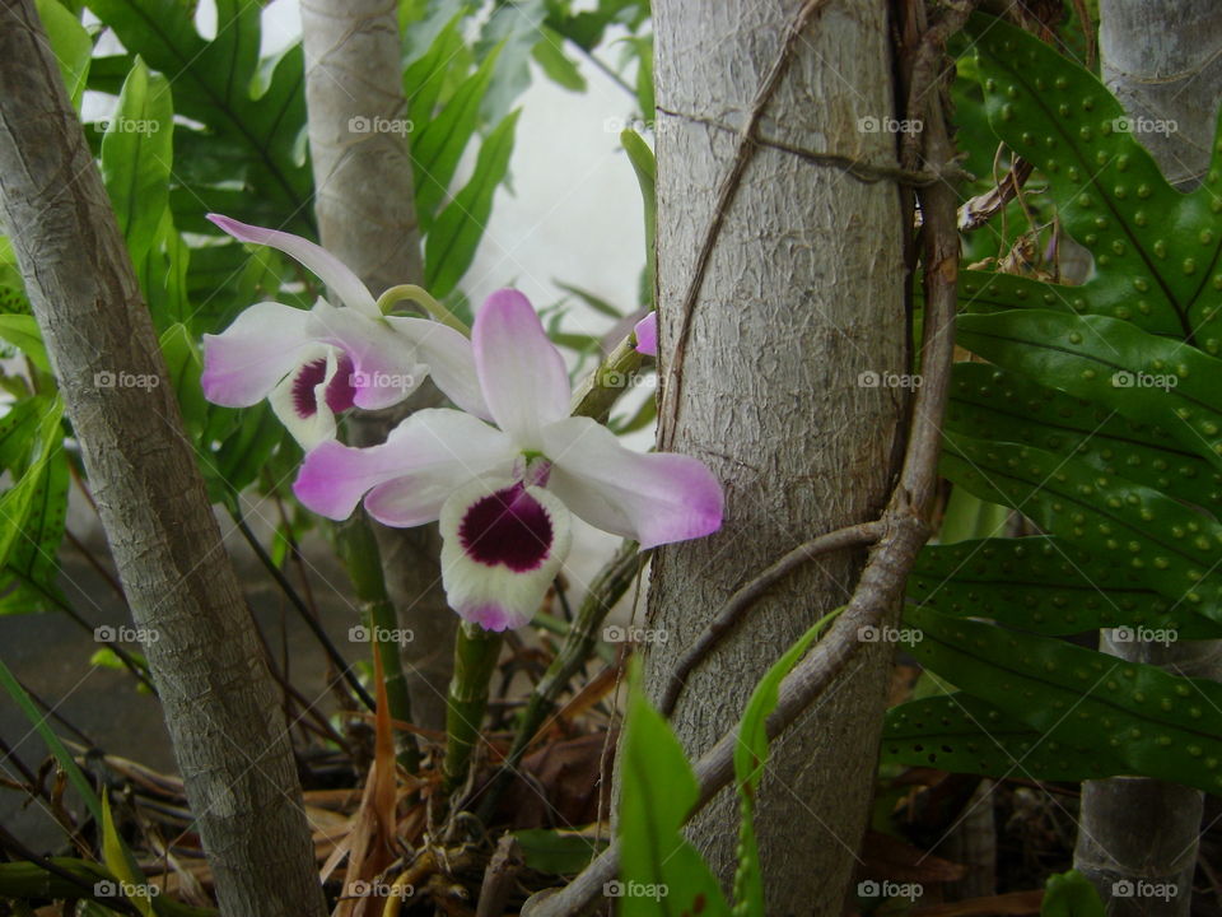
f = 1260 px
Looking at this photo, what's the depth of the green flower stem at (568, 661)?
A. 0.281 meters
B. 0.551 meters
A
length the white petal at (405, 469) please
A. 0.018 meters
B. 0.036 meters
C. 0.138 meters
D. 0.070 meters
B
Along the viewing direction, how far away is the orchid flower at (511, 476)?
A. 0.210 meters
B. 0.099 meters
A
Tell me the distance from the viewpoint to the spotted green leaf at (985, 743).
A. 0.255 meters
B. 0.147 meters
A
